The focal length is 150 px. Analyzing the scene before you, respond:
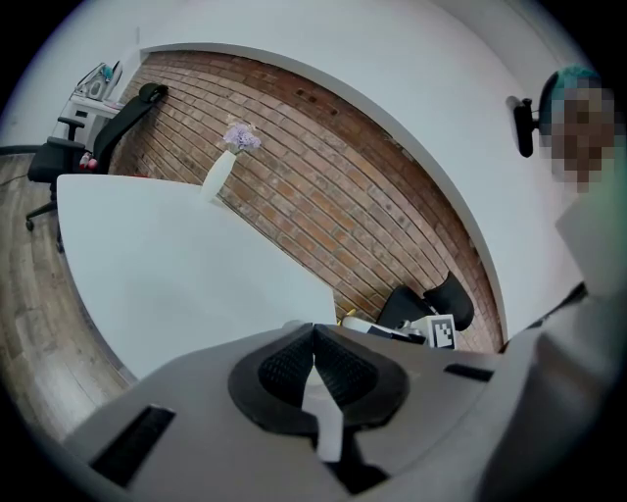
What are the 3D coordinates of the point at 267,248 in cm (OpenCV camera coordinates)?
(-19.2, -0.8, 59.7)

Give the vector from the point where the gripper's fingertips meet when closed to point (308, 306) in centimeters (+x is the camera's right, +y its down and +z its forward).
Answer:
(-2.8, 12.6, 34.5)

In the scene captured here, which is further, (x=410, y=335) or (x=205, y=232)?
(x=205, y=232)

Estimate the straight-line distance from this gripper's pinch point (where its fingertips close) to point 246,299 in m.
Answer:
0.261

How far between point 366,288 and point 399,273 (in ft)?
0.605

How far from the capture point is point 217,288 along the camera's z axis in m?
0.269

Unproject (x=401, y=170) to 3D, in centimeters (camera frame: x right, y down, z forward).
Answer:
(39.4, -36.5, 56.8)

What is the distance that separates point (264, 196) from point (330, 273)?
1.547ft

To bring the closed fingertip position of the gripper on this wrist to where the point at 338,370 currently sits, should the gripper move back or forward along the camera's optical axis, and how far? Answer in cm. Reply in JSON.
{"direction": "back", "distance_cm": 3.3}

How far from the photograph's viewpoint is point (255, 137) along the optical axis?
0.448 metres

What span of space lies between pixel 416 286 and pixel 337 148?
2.629ft

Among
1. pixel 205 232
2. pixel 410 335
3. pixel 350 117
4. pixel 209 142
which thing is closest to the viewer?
pixel 410 335

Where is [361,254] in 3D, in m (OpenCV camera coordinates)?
(0.223, 0.019, 0.672)

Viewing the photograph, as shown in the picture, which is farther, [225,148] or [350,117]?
[225,148]

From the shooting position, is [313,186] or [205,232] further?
[313,186]

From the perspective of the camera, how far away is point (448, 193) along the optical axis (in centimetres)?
50.7

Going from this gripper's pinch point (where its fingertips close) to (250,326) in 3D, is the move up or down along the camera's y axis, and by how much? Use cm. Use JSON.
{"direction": "down", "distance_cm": 9.4}

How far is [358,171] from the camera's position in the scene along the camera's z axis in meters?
0.584

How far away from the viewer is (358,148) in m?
0.559

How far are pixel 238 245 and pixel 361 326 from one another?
1.420ft

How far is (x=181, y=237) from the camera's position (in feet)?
0.964

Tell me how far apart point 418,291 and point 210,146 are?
136.6 cm

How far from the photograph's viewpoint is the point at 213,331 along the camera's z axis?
0.194 metres

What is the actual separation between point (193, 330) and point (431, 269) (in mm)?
960

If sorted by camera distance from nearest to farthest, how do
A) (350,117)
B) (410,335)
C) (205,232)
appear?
(410,335)
(205,232)
(350,117)

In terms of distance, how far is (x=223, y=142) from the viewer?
1.885ft

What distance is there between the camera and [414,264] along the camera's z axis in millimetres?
672
